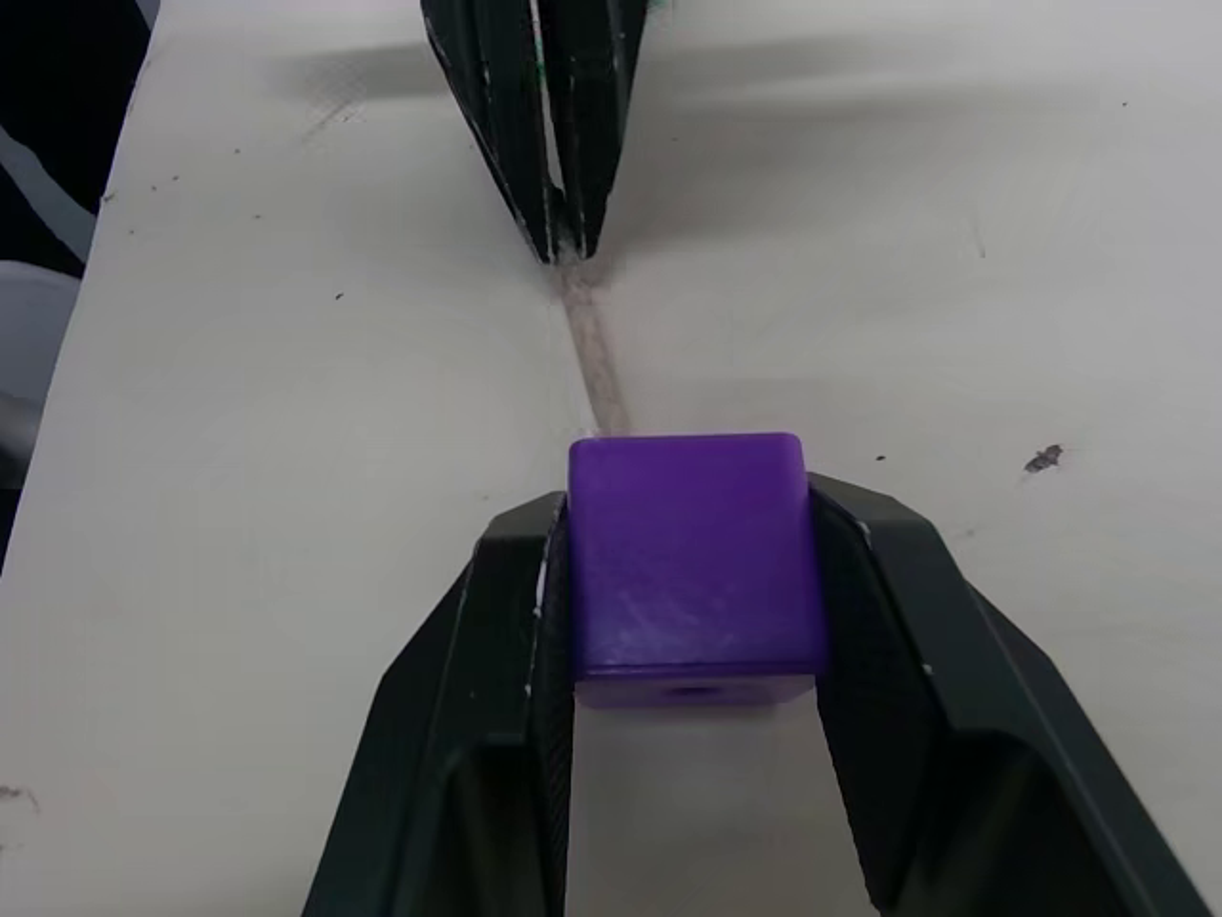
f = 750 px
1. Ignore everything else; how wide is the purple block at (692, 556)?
2.7 cm
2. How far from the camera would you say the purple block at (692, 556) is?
8.3 cm
